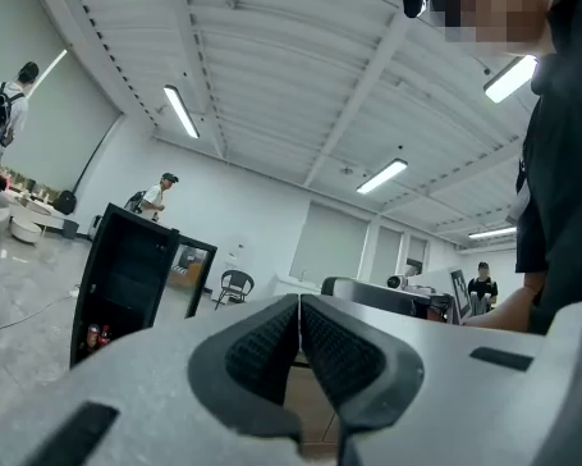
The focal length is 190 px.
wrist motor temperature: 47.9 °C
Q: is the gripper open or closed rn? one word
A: Closed
Q: Which of these is closer to the viewer: the fridge @ (123, 272) or point (279, 211)? Return JSON.
A: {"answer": "fridge @ (123, 272)"}
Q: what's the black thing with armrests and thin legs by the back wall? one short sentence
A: It's a chair.
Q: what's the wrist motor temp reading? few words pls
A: 47.9 °C
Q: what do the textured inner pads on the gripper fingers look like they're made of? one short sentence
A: They look like black rubber or soft plastic.
Q: I need the actual distance from point (198, 50) to the fridge @ (123, 272), not the on-screen one. (in centimeters) No need to be exact. Return JSON.
A: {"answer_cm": 227}
Q: From this vantage point, how far off is point (454, 126)? (in centimeters) No need to be exact. Return JSON.
A: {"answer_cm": 150}
